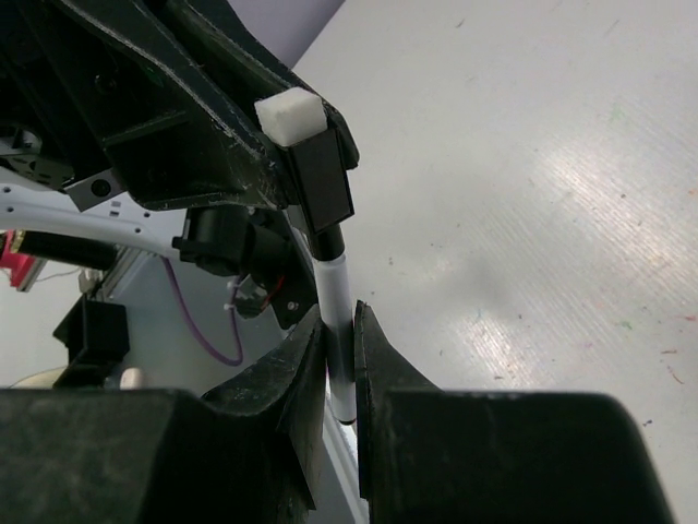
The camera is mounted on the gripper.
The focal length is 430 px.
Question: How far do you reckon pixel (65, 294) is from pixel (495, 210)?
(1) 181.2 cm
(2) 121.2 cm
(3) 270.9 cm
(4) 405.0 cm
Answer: (1) 181.2 cm

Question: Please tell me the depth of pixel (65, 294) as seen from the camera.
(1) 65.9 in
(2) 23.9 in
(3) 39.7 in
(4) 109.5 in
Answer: (1) 65.9 in

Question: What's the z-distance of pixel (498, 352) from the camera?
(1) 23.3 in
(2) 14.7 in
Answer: (2) 14.7 in

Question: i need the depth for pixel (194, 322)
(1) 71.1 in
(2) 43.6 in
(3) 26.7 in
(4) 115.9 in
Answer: (3) 26.7 in

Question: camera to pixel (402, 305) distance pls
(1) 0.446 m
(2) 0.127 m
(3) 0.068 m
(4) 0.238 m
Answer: (1) 0.446 m

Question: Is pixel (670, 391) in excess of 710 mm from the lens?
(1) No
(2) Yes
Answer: (1) No

